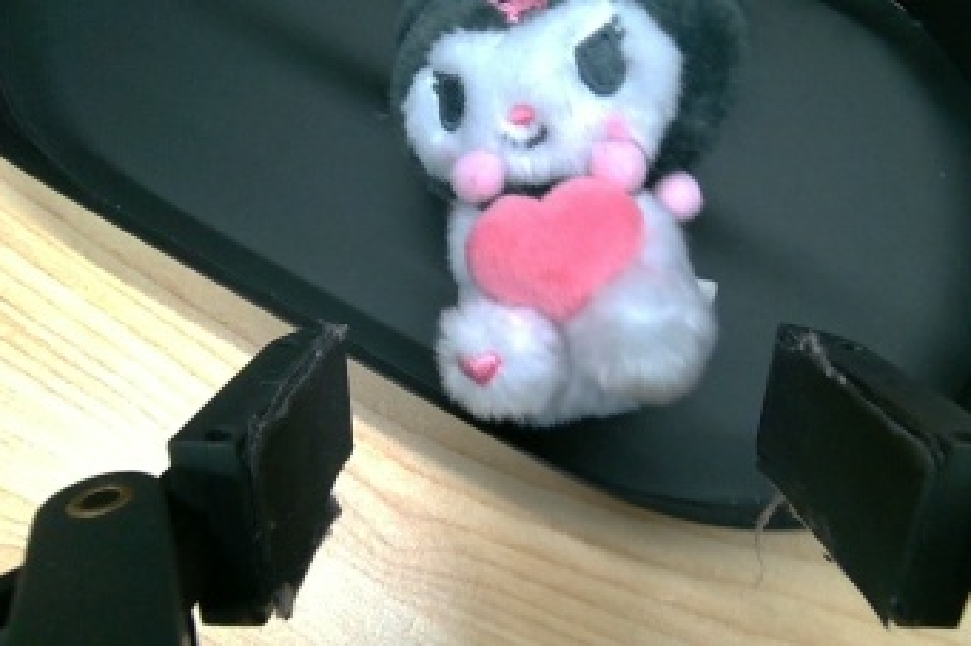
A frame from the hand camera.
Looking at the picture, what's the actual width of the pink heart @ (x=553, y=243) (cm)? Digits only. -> 2.9
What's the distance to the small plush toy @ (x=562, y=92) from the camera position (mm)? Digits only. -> 116
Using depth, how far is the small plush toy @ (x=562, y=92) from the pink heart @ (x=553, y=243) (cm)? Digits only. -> 3.0
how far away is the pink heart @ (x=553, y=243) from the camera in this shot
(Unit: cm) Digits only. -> 11.0
